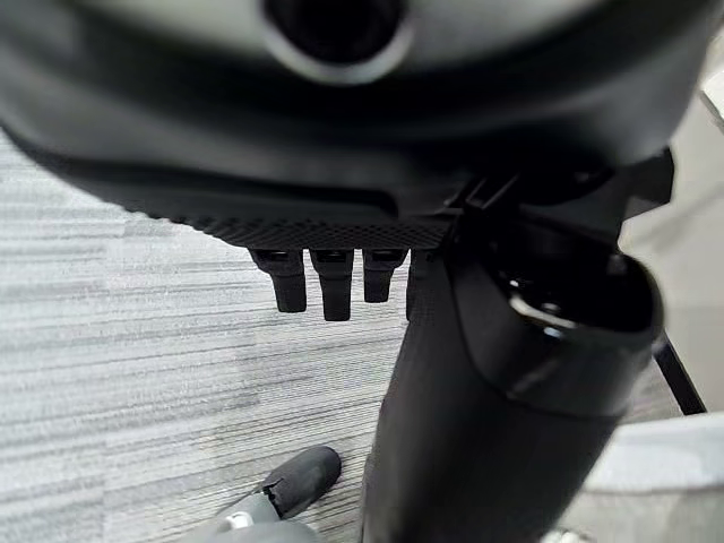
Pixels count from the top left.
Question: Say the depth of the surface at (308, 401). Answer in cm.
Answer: 57.2 centimeters.

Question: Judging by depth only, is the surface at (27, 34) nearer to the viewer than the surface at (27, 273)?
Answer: Yes.

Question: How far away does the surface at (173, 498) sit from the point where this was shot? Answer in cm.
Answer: 49.3 centimeters.

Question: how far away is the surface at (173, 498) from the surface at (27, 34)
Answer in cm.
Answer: 61.9 centimeters.

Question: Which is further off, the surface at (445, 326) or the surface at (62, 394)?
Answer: The surface at (62, 394).

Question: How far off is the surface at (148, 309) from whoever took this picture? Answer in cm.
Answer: 57.0 centimeters.

